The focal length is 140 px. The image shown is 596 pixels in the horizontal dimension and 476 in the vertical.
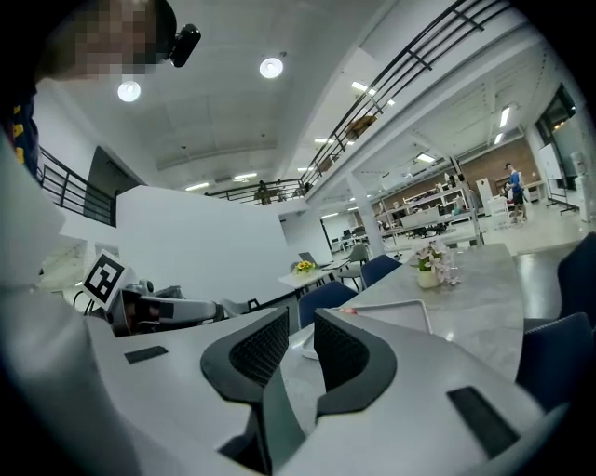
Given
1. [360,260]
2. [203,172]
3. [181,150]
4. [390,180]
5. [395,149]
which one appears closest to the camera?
[360,260]

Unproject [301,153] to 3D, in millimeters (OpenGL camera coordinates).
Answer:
(113, 3735, -5449)

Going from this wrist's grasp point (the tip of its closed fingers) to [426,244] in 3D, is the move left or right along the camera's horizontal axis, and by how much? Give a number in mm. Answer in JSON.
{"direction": "right", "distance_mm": 538}

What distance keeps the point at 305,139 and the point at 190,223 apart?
4.92 metres

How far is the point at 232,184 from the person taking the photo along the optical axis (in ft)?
19.60

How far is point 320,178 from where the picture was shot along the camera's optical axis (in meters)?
4.08

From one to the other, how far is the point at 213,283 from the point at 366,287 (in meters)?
2.62

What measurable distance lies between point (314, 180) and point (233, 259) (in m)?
3.85

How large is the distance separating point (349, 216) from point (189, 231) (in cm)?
633.8

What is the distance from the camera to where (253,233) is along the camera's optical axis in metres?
2.91

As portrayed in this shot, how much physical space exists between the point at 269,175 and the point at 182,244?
5.42 metres

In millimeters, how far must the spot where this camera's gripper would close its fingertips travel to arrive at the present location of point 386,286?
719

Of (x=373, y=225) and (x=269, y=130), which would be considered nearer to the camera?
(x=373, y=225)

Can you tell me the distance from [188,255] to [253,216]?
1563mm

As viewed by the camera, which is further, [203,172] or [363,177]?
[203,172]

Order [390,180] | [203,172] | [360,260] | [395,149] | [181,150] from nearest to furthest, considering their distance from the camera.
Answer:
[360,260], [390,180], [395,149], [181,150], [203,172]

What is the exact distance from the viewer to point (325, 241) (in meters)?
6.19

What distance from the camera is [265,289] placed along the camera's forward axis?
2763 millimetres

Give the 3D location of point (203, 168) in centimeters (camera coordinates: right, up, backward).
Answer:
(-394.6, 299.6, -478.9)

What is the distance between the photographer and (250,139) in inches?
177.75

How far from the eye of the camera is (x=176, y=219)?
2256 mm

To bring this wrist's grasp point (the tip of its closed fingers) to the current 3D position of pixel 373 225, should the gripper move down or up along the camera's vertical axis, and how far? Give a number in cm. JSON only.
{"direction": "up", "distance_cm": 39.8}

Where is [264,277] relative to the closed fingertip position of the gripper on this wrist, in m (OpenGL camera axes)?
(-0.708, -0.710, -2.695)

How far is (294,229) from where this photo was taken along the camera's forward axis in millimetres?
5668

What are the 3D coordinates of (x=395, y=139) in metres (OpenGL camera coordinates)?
(1.779, 1.860, -1.944)

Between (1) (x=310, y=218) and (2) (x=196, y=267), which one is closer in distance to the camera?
(2) (x=196, y=267)

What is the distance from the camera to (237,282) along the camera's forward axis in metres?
2.56
